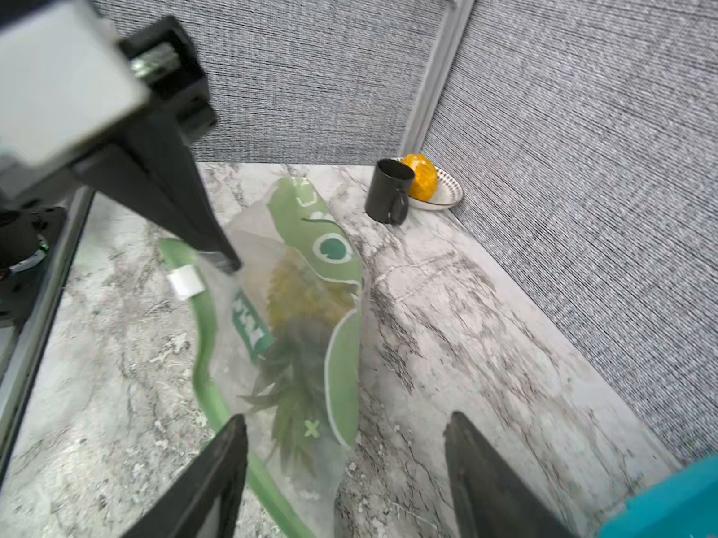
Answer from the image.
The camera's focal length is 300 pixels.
### What's the depth to pixel (304,67)?
[1] 2150 mm
[2] 1449 mm
[3] 658 mm
[4] 976 mm
3

### What's the depth to pixel (573,459)?
[1] 382 mm
[2] 727 mm
1

### What's the depth to pixel (424,161)?
[1] 324 mm
[2] 1048 mm
[3] 479 mm
[4] 708 mm
4

### What's the depth to pixel (223,93)?
[1] 630 mm
[2] 340 mm
1

### What's the depth to pixel (697,223)?
[1] 410 mm
[2] 837 mm
1

